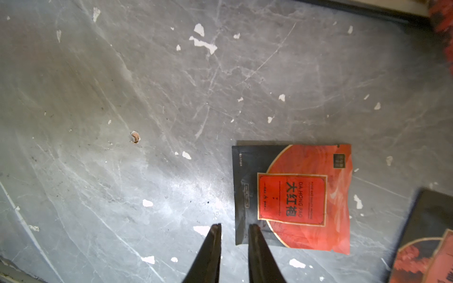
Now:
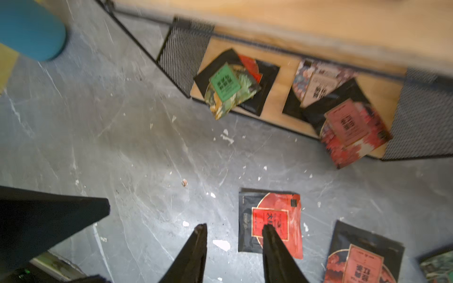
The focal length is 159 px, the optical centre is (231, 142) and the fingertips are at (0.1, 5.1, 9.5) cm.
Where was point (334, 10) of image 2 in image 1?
out of view
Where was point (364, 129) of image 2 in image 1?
out of view
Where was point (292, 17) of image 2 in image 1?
out of view
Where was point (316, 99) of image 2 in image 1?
out of view
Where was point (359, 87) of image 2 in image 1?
out of view
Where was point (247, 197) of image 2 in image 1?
[249, 156]
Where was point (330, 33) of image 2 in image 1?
out of view
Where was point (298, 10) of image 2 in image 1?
out of view
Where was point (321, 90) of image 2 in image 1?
out of view
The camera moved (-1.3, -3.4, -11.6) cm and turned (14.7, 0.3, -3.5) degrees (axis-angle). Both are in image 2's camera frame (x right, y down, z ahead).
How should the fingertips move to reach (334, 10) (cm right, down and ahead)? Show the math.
Same point in image 1: out of view, so can't triangulate
Estimated depth: about 8.2 cm
Right of the camera: about 5.4 cm
Down from the camera: about -6.4 cm
Offset = (right, down, depth) - fingertips = (5.4, -6.4, 8.2) - (0.1, 5.1, 9.5) = (5.3, -11.5, -1.3) cm
Between the fingers? no
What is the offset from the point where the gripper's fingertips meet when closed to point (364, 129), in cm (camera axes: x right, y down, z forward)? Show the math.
Same point in image 1: out of view, so can't triangulate
Estimated depth: about 20.7 cm
Right of the camera = (x - centre x) * depth / focal length = (364 - 231) * 20.7 / 159 = 17.3 cm
Down from the camera = (y - centre y) * depth / focal length = (129 - 142) * 20.7 / 159 = -1.7 cm
Offset = (right, down, depth) - fingertips = (17.3, -1.7, 20.7) - (0.1, 5.1, 9.5) = (17.2, -6.8, 11.2) cm
Between the fingers? no
